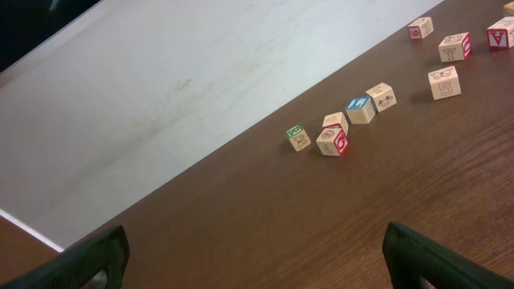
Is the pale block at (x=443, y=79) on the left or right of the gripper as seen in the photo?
Right
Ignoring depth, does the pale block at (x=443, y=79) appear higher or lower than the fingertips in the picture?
Higher
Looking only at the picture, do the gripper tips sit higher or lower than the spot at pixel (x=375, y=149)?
Lower
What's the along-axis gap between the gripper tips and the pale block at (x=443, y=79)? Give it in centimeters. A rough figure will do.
27 centimeters
